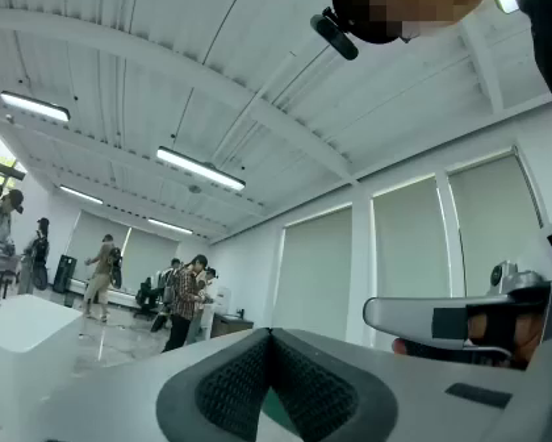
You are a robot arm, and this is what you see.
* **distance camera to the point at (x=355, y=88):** 61 inches.
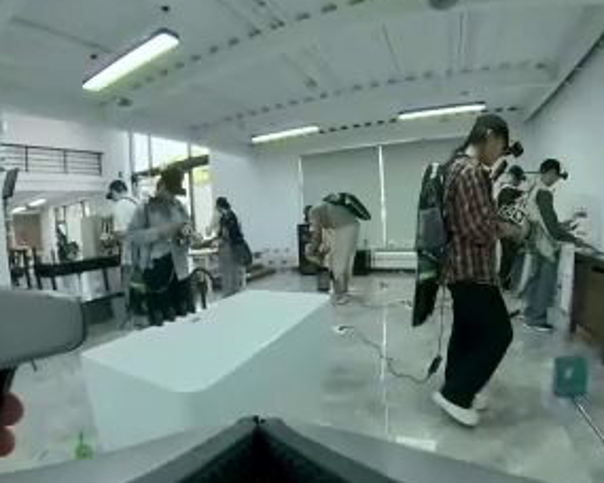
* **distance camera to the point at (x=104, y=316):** 145 inches.
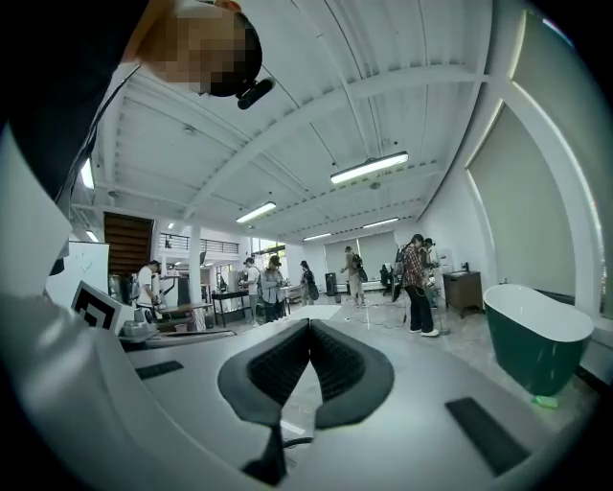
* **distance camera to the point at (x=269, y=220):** 159 inches.
